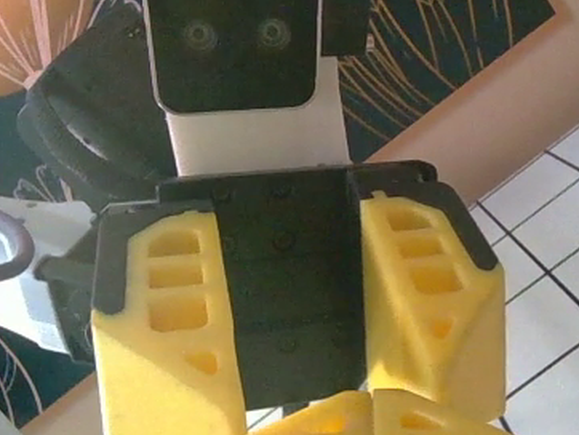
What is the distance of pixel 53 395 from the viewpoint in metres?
0.869

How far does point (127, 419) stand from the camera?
118mm

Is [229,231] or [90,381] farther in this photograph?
[90,381]

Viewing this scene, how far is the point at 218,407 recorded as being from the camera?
0.105 metres

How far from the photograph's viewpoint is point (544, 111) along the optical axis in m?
0.761

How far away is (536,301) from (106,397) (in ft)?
1.556

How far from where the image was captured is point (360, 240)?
16.6cm

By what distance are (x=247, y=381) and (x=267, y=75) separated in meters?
0.085

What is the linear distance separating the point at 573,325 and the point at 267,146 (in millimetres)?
382

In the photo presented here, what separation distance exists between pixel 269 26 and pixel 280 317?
0.261 ft

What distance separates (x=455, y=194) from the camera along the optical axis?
0.529 feet

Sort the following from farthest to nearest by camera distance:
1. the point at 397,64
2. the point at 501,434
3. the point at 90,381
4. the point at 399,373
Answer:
the point at 90,381 > the point at 397,64 > the point at 399,373 > the point at 501,434

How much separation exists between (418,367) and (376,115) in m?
0.668

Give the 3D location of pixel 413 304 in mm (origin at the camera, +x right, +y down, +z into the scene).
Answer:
(25, 17, 124)

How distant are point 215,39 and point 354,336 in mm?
92

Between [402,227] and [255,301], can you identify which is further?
[255,301]

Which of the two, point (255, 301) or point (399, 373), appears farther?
point (255, 301)

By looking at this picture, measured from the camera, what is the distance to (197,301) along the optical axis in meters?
0.128

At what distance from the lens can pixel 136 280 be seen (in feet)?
0.432

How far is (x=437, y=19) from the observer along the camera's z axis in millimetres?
727

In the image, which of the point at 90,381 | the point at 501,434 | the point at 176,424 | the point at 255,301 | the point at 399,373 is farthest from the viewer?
the point at 90,381

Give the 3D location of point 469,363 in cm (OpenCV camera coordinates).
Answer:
(3.3, 2.7, 11.4)

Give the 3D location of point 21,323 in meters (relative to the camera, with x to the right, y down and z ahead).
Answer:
(-0.125, 0.050, 0.315)
